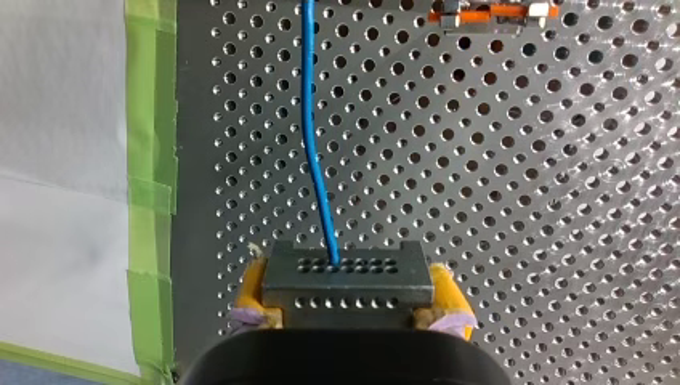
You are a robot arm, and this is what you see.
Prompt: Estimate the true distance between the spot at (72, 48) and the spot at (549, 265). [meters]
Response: 0.394 m or so.

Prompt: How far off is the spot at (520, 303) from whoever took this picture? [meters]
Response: Approximately 0.369 m.

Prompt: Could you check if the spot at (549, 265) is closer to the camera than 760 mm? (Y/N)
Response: Y.

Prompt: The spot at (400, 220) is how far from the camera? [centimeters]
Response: Roughly 36.4 cm from the viewpoint.

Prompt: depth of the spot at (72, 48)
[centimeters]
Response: Around 37.2 cm.

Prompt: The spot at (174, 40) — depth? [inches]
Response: About 13.7 in.

